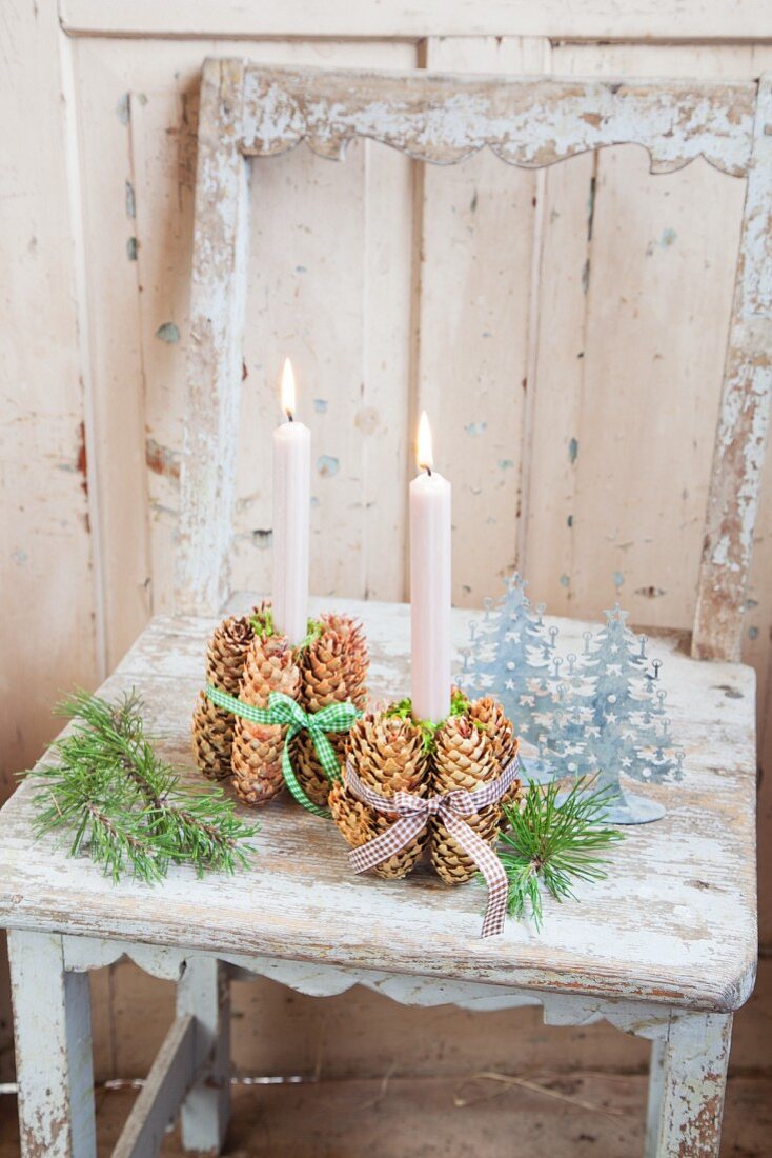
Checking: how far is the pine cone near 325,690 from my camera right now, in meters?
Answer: 1.081 m
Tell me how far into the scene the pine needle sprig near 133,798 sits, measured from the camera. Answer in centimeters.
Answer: 107.4 cm
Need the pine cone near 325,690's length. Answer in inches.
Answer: 4.5 in
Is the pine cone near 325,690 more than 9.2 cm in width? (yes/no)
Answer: no
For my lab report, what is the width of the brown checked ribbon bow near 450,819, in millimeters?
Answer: 103 mm
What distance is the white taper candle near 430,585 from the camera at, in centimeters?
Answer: 99.7 cm
